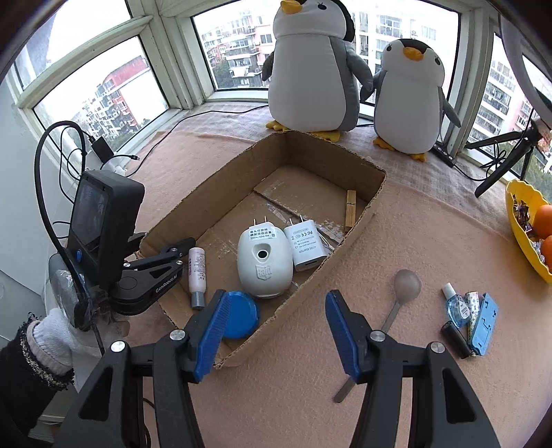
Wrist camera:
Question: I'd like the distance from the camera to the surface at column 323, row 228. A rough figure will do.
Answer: 25 centimetres

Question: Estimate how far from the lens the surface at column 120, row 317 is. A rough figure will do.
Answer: 16 centimetres

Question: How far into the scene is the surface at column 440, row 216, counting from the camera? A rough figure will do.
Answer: 24 centimetres

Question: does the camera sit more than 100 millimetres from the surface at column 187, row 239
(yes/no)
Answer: yes

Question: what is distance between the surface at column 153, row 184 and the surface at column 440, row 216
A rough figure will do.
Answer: 51 centimetres

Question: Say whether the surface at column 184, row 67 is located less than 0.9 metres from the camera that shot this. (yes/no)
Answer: yes

